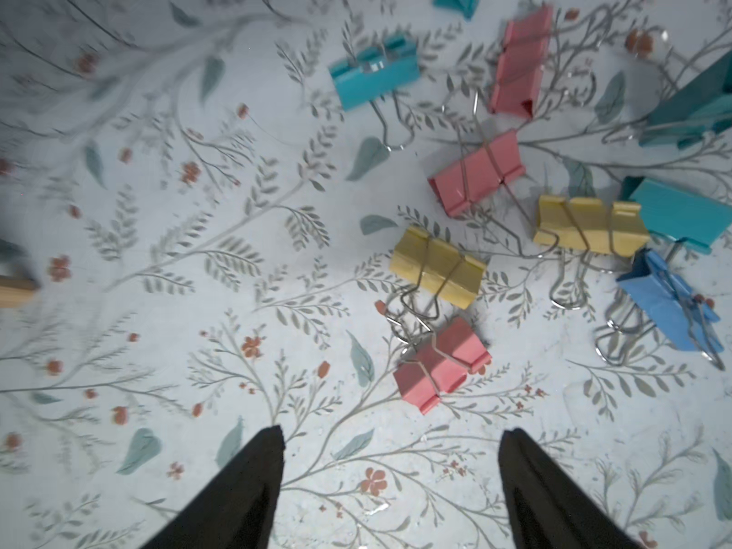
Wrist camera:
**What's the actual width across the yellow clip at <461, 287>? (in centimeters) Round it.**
3 cm

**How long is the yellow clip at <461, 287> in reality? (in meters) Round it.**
0.05 m

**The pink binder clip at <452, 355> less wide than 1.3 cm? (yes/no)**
no

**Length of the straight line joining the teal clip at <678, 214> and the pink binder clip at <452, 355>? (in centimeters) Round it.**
14 cm

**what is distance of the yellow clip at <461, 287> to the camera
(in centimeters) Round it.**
17 cm

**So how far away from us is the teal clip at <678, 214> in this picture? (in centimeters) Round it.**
17 cm

